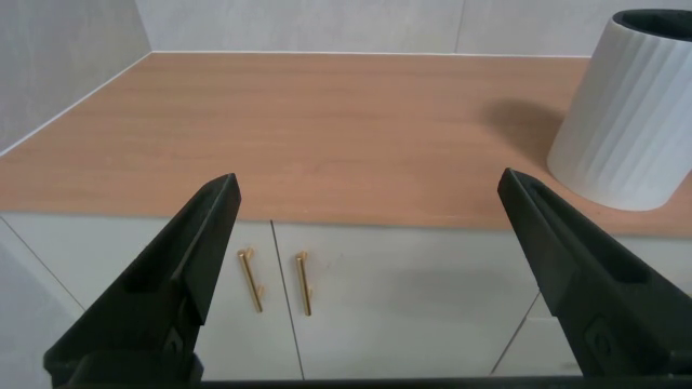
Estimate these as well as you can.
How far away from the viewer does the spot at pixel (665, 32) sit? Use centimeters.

39.6 centimeters

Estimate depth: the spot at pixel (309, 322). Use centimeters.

65.2 centimeters

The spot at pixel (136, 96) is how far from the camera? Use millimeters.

703 millimeters

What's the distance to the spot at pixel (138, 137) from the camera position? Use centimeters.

57.5 centimeters

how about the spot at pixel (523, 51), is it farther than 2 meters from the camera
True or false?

false

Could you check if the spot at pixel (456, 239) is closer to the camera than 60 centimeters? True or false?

true

